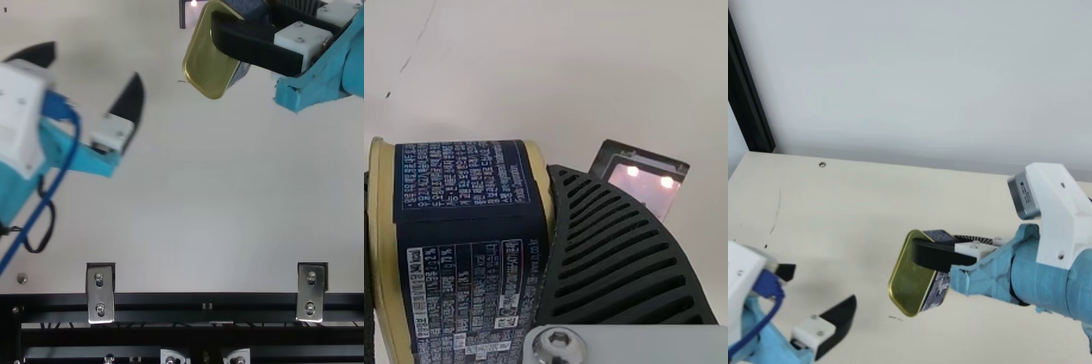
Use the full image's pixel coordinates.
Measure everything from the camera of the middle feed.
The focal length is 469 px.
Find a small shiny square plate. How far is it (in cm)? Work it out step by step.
Pixel: (639, 181)
Opposite edges: (598, 152), (676, 192)
Apparent span = √((676 - 598)² + (192 - 152)²) = 88 px
Physical span ≈ 6.1 cm
Distance from the camera = focal length · physical span / apparent span = 469 · 6.1 / 88 = 32.5 cm
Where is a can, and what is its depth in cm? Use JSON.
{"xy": [469, 288], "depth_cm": 10.9}
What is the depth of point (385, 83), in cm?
47.5
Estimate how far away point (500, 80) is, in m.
0.404
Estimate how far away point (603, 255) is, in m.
0.091
